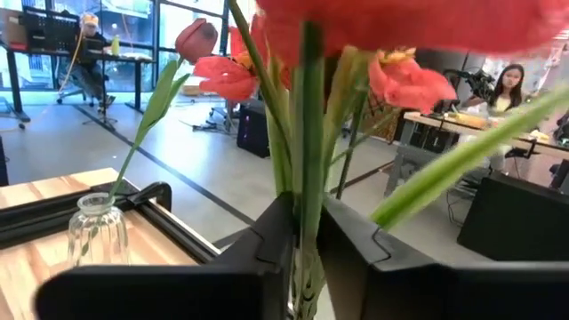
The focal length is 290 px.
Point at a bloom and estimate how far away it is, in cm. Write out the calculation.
Position in the image: (196, 39)
Opposite edges: (180, 55), (214, 27)
Size in pixels = sqrt((214 - 180)**2 + (55 - 27)**2) = 44 px
Real size ~ 4.6 cm
Depth = focal length * real size / size in pixels = 290 * 4.6 / 44 = 30.3 cm
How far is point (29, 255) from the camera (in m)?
0.371
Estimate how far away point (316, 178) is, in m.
0.086
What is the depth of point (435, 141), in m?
2.700
